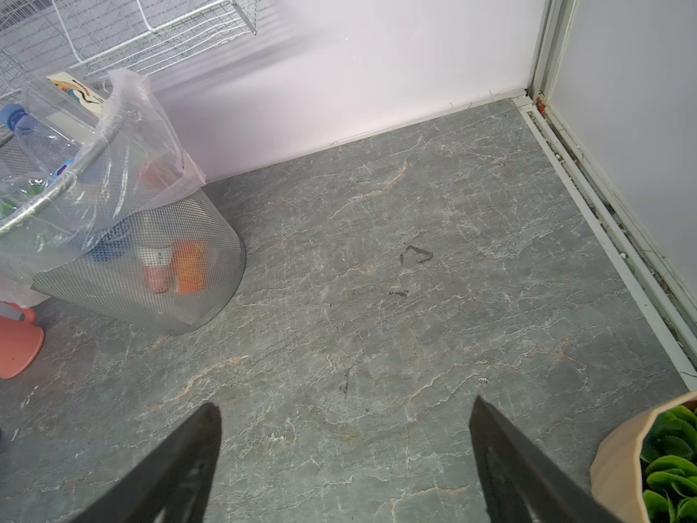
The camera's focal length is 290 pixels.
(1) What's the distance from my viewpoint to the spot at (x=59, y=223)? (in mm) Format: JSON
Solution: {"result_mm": 277}
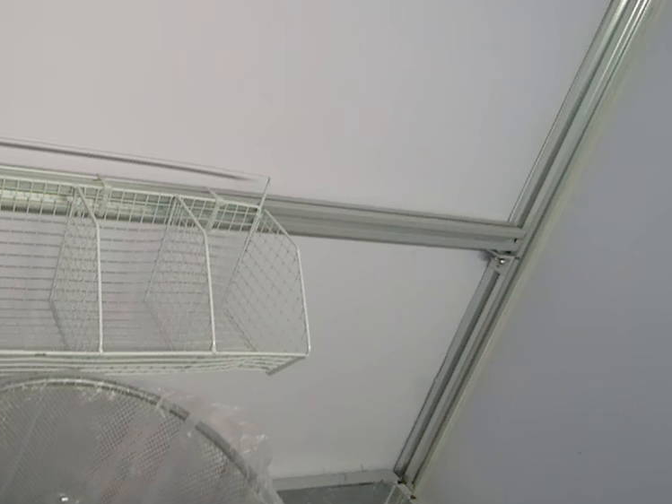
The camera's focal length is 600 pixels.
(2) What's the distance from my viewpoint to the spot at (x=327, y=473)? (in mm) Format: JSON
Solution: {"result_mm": 979}
